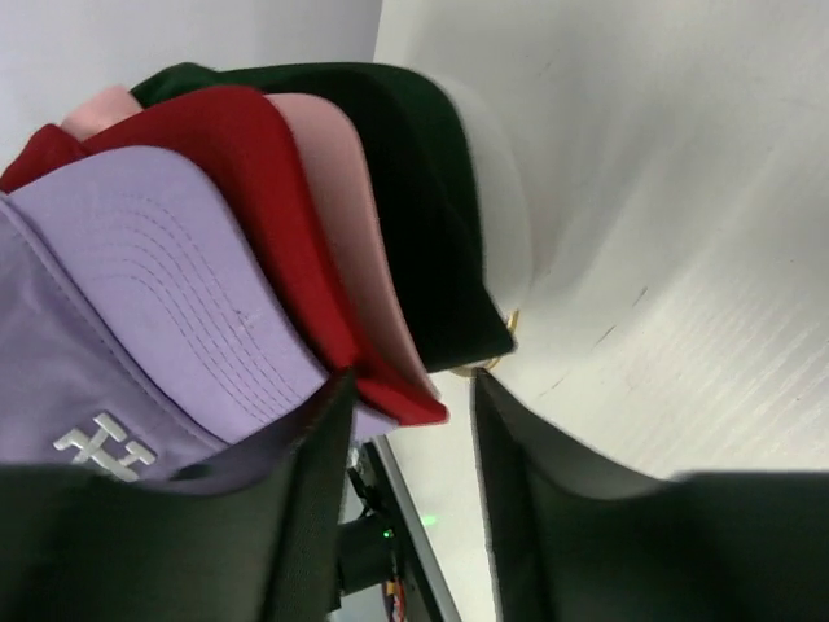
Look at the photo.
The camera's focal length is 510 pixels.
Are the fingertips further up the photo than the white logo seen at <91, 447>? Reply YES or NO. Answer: YES.
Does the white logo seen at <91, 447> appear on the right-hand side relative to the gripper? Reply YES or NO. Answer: NO.
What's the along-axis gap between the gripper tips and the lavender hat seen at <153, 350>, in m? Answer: 0.016 m.
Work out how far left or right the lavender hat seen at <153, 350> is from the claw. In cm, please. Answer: Left 8.7 cm.
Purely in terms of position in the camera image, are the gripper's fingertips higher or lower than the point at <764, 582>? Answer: Higher.
